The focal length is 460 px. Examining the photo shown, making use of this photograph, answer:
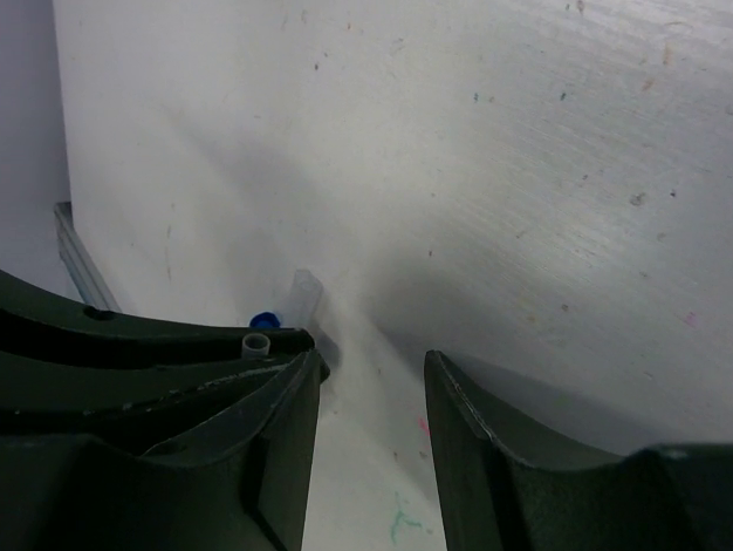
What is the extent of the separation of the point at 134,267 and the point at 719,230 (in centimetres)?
39.2

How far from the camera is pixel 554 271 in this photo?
0.376 feet

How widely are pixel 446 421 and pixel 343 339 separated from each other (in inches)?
3.45

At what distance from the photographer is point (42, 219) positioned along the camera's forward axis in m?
0.545

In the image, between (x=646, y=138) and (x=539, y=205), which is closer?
(x=646, y=138)

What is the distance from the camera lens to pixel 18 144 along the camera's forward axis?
0.483 metres

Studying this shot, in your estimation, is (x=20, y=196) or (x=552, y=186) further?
(x=20, y=196)

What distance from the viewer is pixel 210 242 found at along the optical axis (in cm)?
26.1

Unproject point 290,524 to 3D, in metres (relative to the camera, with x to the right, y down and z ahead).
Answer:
(-0.016, 0.054, 0.098)

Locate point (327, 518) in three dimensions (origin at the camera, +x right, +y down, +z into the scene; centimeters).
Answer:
(-1.9, 12.0, 22.4)

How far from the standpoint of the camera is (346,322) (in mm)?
182

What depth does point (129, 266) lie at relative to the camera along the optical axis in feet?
1.275

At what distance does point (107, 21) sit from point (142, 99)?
2.86 inches

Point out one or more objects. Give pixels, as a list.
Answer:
- blue cap (264, 320)

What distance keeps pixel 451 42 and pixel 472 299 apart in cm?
7.1

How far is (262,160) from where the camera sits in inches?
8.06

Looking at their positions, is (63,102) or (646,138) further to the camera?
(63,102)

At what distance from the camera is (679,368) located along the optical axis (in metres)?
0.097
